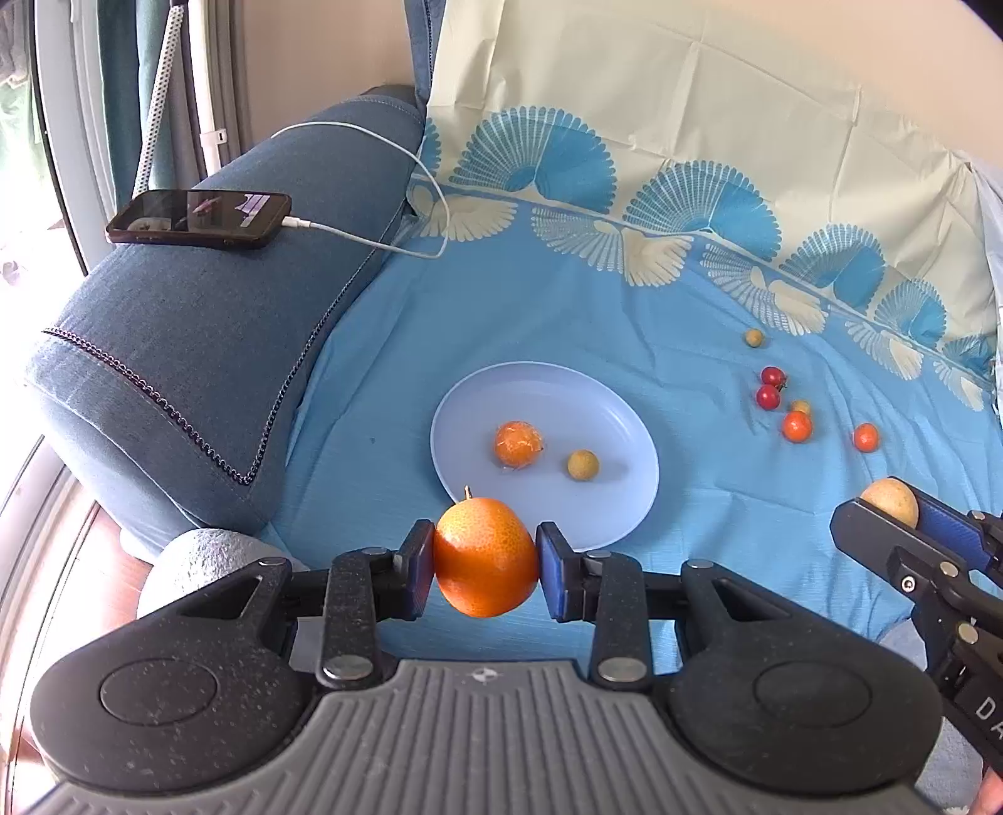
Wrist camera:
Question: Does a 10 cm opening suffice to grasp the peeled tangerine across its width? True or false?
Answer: True.

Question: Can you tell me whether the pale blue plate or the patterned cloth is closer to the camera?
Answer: pale blue plate

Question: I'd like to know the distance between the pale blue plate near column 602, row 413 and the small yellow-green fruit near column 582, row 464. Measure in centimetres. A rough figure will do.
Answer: 7

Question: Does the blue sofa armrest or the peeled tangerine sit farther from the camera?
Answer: peeled tangerine

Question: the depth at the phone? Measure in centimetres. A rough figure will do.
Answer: 30

